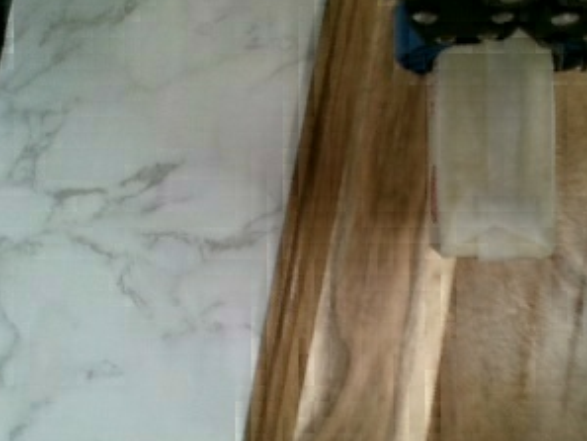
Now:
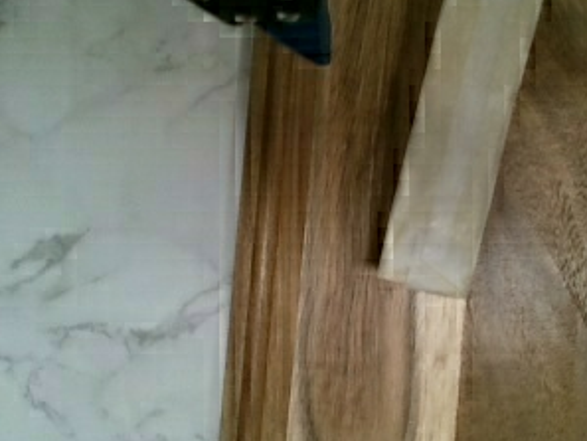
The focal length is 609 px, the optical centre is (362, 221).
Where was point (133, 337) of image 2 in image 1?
[206, 245]
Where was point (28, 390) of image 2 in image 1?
[121, 279]
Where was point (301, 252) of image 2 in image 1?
[340, 186]
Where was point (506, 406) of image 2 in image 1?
[484, 316]
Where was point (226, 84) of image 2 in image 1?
[297, 61]
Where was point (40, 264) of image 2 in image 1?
[143, 184]
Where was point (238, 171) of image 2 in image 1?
[299, 126]
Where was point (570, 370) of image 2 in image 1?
[535, 293]
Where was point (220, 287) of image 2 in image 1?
[276, 213]
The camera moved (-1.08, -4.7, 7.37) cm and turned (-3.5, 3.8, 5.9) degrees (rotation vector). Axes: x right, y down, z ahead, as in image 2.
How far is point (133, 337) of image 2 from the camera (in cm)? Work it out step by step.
Same point in image 1: (206, 245)
Lens distortion: small
Without the rotation = (206, 245) rotated by (3.5, -3.8, -5.9) degrees = (164, 226)
Parallax in y = 226 - 337 = -111 px
Pixels from centre = 226 - 221 = 5 px
Depth = (focal length * move down - pixels from centre * move ahead) / parallax = (609 * (-4.7) - 5 * 7.37) / (-111) = (-2862.3 - 36.85) / (-111) = -2899.15 / (-111) = 26.1 cm
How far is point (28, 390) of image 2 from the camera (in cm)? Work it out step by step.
Same point in image 1: (121, 279)
Lens distortion: small
Without the rotation = (121, 279) rotated by (3.5, -3.8, -5.9) degrees = (80, 270)
Parallax in y = 270 - 390 = -120 px
Pixels from centre = 270 - 221 = 49 px
Depth = (focal length * move down - pixels from centre * move ahead) / parallax = (609 * (-4.7) - 49 * 7.37) / (-120) = (-2862.3 - 361.13) / (-120) = -3223.43 / (-120) = 26.9 cm
